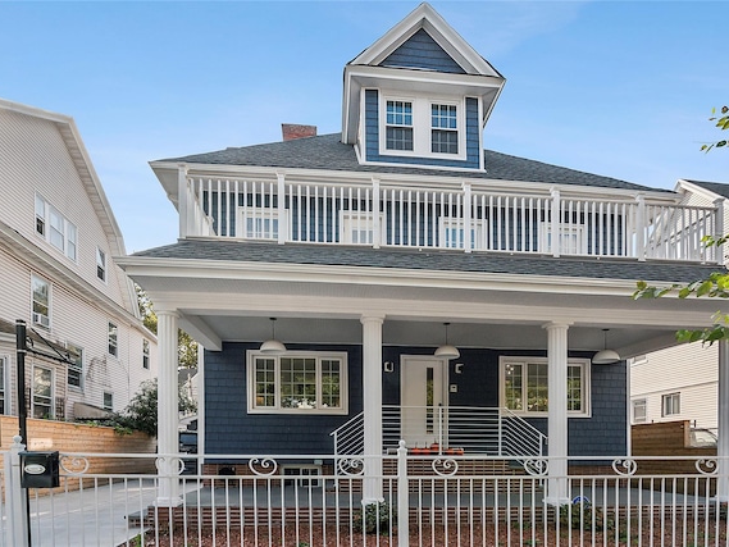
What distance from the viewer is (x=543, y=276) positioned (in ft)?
25.7

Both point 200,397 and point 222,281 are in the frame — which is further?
point 200,397

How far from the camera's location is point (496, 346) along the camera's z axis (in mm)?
12162

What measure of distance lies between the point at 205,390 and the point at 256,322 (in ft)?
8.69

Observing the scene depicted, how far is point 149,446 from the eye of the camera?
18.4 metres

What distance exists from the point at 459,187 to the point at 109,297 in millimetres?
13642

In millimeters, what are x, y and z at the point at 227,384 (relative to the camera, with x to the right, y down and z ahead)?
(-2754, 2240, 11590)

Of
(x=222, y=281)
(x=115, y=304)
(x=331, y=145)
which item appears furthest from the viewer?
(x=115, y=304)

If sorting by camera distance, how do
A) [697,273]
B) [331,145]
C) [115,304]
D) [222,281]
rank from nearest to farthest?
[222,281] → [697,273] → [331,145] → [115,304]

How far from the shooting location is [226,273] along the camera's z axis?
7.32 meters

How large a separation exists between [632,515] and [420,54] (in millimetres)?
9226

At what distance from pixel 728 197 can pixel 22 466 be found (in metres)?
18.2

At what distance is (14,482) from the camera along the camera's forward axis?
16.3ft

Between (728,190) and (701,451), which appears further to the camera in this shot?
(728,190)

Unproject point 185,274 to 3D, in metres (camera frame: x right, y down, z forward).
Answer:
(-2.27, 0.02, 7.29)

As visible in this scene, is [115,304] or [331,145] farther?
[115,304]

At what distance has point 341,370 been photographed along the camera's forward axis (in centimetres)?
1189

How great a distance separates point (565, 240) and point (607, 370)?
10.3 feet

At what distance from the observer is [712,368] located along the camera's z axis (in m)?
16.7

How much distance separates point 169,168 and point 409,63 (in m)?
5.29

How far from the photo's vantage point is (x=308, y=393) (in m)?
11.8

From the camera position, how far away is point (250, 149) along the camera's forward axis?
11.6m

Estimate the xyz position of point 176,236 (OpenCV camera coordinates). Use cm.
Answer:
(-278, -55, 851)
